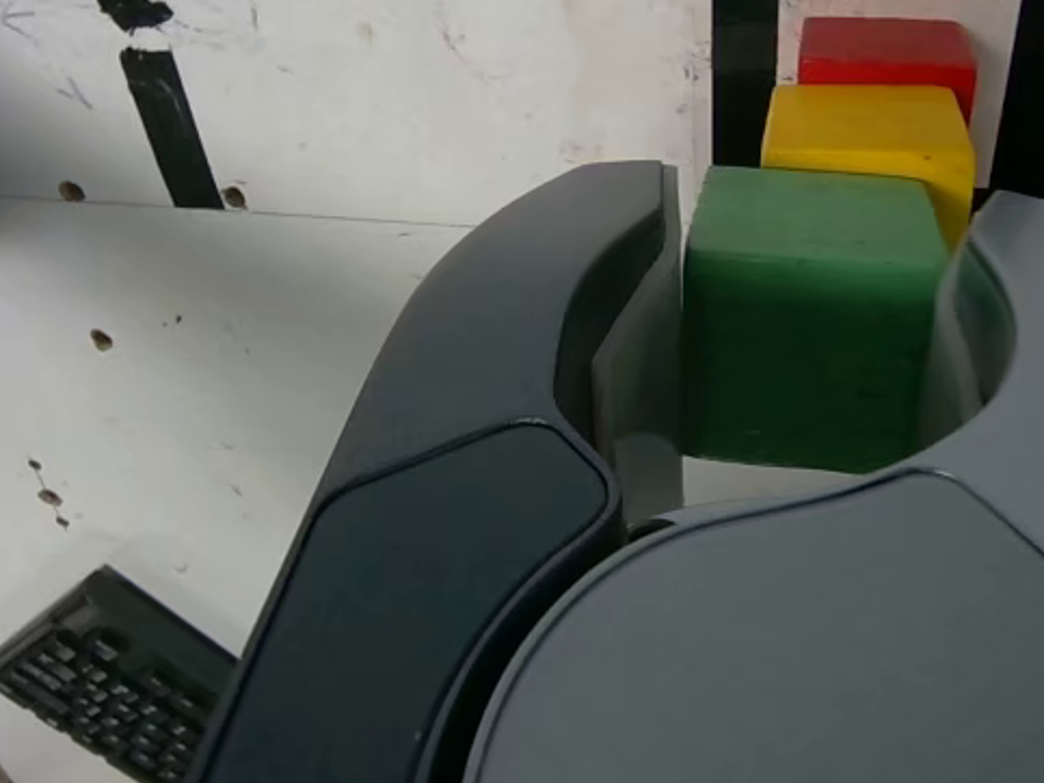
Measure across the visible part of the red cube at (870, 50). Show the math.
True span ≈ 4.3 cm
Edge pixels: (802, 35), (976, 75)
Apparent span = √((976 − 802)² + (75 − 35)²) = 179 px
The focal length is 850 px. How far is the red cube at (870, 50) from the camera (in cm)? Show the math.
Distance = focal length × true span ÷ apparent span = 850 × 4.3 ÷ 179 = 20.4 cm
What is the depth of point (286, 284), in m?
0.301
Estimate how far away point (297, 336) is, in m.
0.313
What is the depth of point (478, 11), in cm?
23.8
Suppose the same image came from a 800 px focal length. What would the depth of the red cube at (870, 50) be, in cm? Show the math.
Distance = focal length × true span ÷ apparent span = 800 × 4.3 ÷ 179 = 19.2 cm
